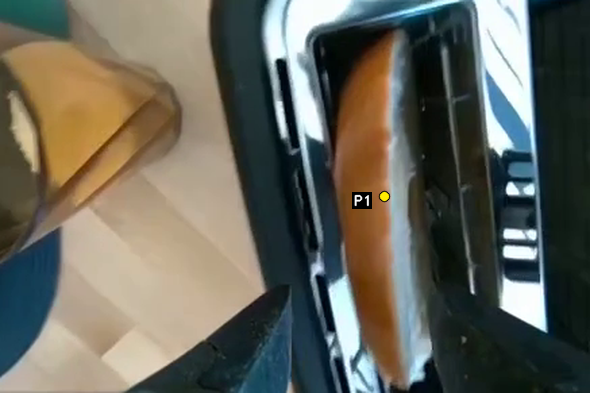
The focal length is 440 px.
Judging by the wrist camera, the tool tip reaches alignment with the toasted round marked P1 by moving up.
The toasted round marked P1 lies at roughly 9 cm from the camera.
